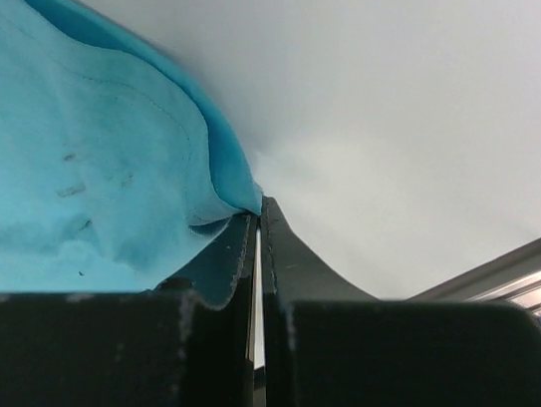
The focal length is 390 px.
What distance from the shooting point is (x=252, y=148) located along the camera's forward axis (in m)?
0.188

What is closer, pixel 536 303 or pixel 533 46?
pixel 533 46

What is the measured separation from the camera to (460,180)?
0.206m

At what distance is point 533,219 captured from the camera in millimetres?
227

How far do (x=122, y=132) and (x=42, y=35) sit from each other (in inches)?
1.81

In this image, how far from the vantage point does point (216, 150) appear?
0.563 feet

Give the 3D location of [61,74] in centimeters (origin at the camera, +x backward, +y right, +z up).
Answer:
(-14.8, -8.3, 5.1)

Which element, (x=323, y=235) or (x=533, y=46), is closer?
(x=533, y=46)

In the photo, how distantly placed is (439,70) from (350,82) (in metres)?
0.038

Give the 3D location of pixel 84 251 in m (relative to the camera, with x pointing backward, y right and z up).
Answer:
(-0.209, -0.102, -0.026)

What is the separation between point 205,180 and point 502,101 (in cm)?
13.9

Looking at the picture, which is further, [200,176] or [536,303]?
[536,303]

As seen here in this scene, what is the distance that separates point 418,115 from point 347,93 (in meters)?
0.037

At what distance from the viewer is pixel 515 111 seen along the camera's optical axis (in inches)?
7.14

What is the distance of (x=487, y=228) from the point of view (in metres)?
0.230

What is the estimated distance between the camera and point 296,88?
170mm

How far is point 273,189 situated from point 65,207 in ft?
0.347

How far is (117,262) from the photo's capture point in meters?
0.213

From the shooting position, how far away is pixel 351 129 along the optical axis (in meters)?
0.184

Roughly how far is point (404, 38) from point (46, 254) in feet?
0.688

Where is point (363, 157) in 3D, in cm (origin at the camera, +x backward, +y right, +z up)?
(-19.4, 4.6, 2.4)
